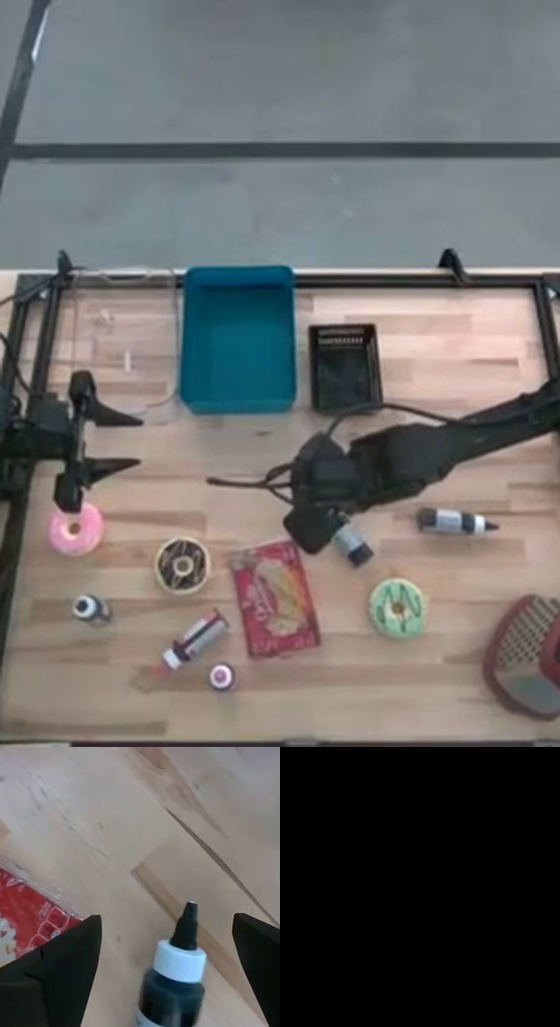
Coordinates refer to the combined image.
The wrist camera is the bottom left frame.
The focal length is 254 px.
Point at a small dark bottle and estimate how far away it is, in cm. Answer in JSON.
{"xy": [172, 981], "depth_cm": 12.7}
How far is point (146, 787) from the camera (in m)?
0.16
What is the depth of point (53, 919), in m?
0.16
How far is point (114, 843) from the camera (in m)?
0.16
